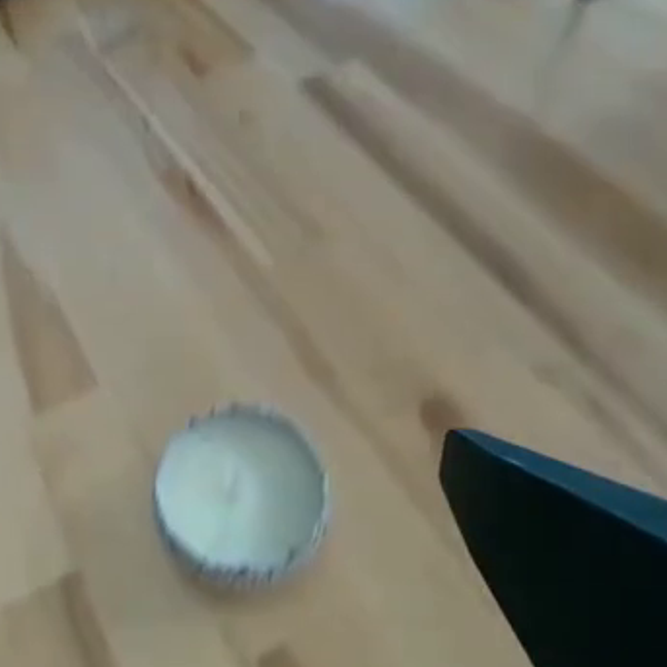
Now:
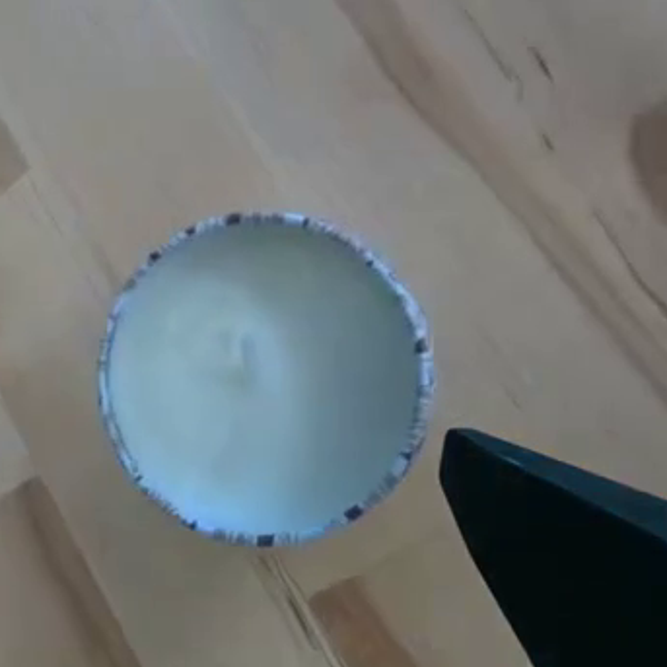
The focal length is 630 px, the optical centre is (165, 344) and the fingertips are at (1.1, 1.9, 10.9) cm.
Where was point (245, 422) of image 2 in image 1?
[232, 519]
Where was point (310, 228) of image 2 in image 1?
[273, 416]
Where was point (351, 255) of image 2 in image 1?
[292, 433]
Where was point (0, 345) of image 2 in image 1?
[64, 486]
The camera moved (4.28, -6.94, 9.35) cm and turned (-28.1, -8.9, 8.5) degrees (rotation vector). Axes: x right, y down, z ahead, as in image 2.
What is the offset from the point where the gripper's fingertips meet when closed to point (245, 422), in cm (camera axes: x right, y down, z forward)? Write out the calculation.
Match in image 1: (232, 519)
Lens distortion: small
Corrected for the turn = (232, 519) rotated by (28.1, 8.9, -8.5) degrees = (336, 185)
Shift in y = 185 - 422 = -237 px
Pixels from centre = 185 - 344 = -159 px
Depth = (focal length × move down - pixels from centre × move ahead) / shift = (630 × (-6.94) - (-159) × 9.35) / (-237) = (-4372.2 - (-1486.65)) / (-237) = -2885.55 / (-237) = 12.2 cm
Right of the camera = (x - centre x) × depth / focal length = (245 - 165) × 12.2 / 630 = 1.5 cm
Down from the camera = (y - centre y) × depth / focal length = (422 - 344) × 12.2 / 630 = 1.5 cm
From the fingertips = (right, down, depth) - fingertips = (1.5, 1.5, 12.2) - (1.1, 1.9, 10.9) = (0.4, -0.4, 1.3) cm
Between the fingers? maybe
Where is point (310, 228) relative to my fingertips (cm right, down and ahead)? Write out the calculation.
Match in image 1: (273, 416)
Lens distortion: small
Corrected for the turn = (273, 416) rotated by (28.1, 8.9, -8.5) degrees = (377, 64)
Shift in y = 64 - 228 = -164 px
Pixels from centre = 64 - 344 = -280 px
Depth = (focal length × move down - pixels from centre × move ahead) / shift = (630 × (-6.94) - (-280) × 9.35) / (-164) = (-4372.2 - (-2618)) / (-164) = -1754.2 / (-164) = 10.7 cm
Right of the camera = (x - centre x) × depth / focal length = (310 - 165) × 10.7 / 630 = 2.5 cm
Down from the camera = (y - centre y) × depth / focal length = (228 - 344) × 10.7 / 630 = -2.0 cm
From the fingertips = (right, down, depth) - fingertips = (2.5, -2.0, 10.7) - (1.1, 1.9, 10.9) = (1.4, -3.9, -0.2) cm
Between the fingers? no
